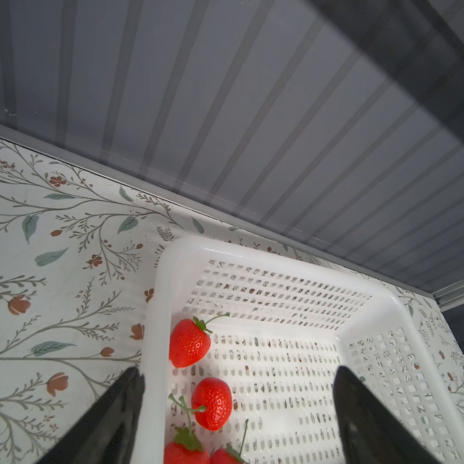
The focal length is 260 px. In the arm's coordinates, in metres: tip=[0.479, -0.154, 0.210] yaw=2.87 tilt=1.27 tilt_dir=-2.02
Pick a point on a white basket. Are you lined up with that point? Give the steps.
White basket: pixel (154, 321)
Spot straight below the gripper: (161, 422)
Error right in the picture ≈ -0.016 m
Error up in the picture ≈ 0.054 m
Picture right, in the arm's axes = (cos(yaw), sin(yaw)) = (cos(2.87), sin(2.87)) = (-0.963, 0.268)
Picture up, in the arm's axes = (-sin(yaw), cos(yaw)) = (-0.268, -0.963)
Move = error right × picture right + error up × picture up = -0.016 × (-0.963, 0.268) + 0.054 × (-0.268, -0.963) = (0.001, -0.056) m
Goal = tip + move = (0.479, -0.154) + (0.001, -0.056) = (0.480, -0.210) m
Length of the move = √(0.001² + (-0.056)²) = 0.056 m
Lined up (within 0.02 m)? 0.056 ≥ 0.02, so no
